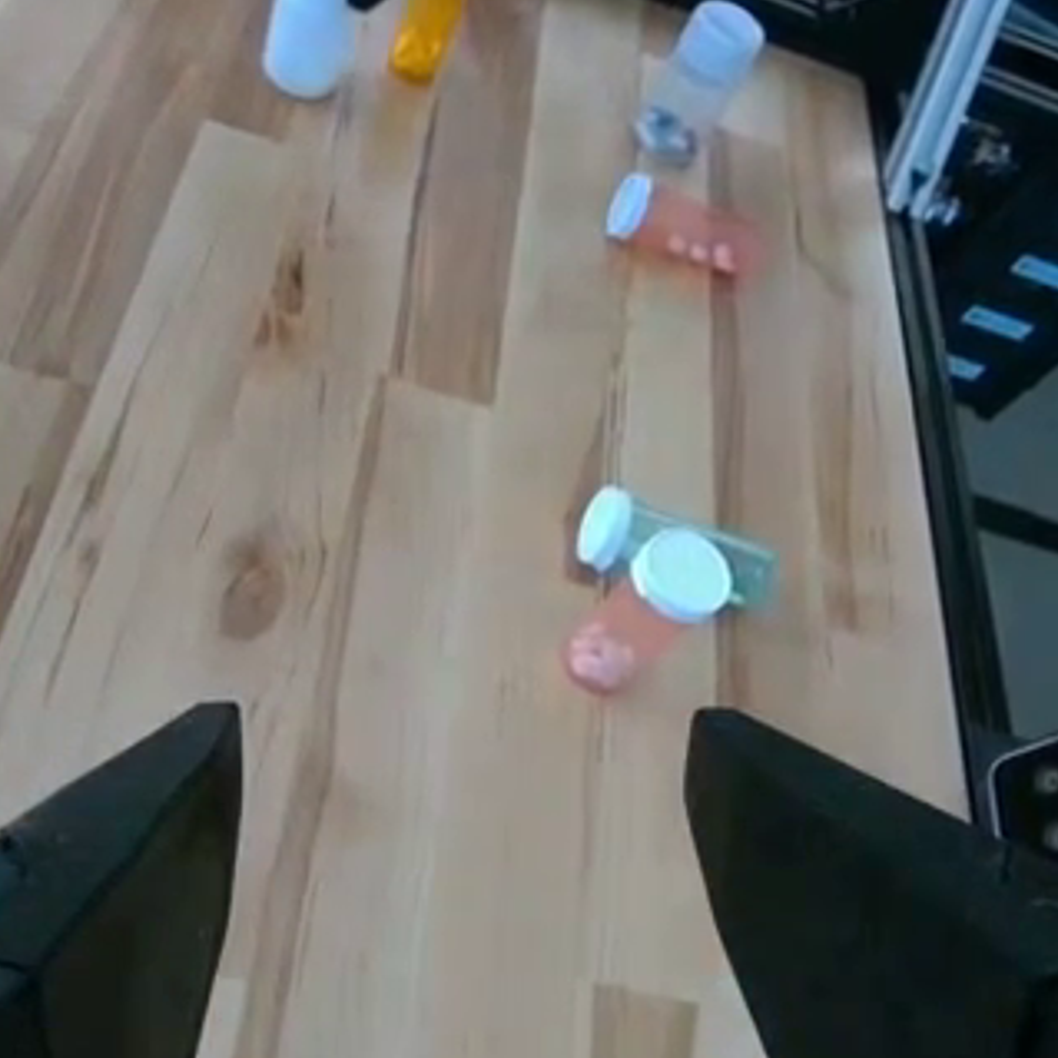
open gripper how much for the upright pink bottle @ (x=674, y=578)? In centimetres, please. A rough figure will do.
I'd estimate 2 centimetres.
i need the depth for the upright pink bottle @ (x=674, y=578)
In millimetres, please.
The depth is 296 millimetres.
